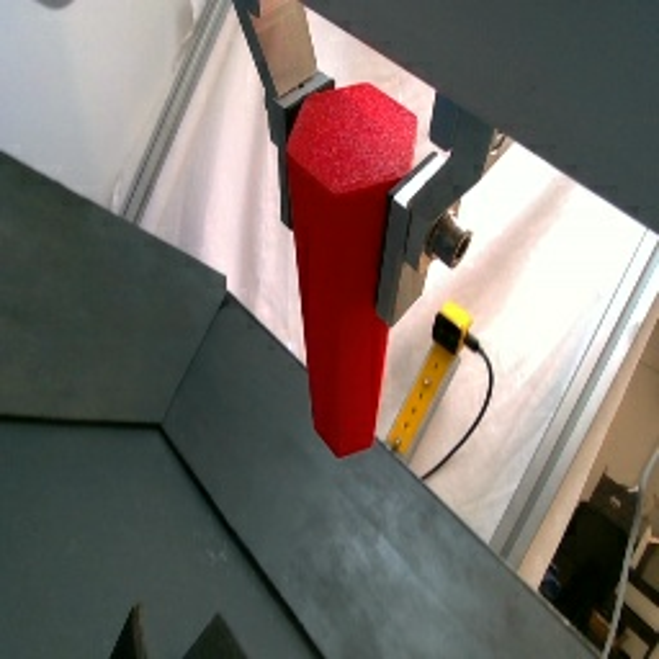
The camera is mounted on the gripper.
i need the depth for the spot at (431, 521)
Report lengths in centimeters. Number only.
49
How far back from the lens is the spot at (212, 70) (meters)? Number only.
0.95
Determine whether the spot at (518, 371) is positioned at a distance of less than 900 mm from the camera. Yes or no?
yes
